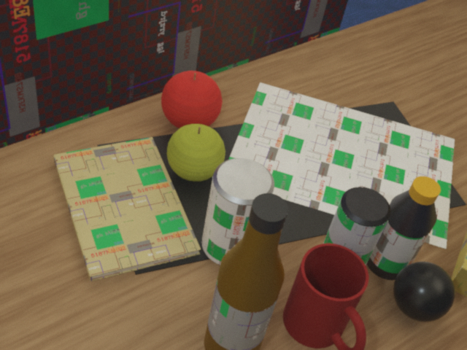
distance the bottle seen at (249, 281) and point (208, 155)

roughly 26.1 cm

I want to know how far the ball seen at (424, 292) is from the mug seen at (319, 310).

roughly 12.9 cm

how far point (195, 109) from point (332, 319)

roughly 33.2 cm

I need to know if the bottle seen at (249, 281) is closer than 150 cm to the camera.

yep

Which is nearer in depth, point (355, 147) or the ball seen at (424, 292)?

the ball seen at (424, 292)

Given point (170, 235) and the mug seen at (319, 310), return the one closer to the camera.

the mug seen at (319, 310)

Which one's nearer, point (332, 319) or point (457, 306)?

point (332, 319)

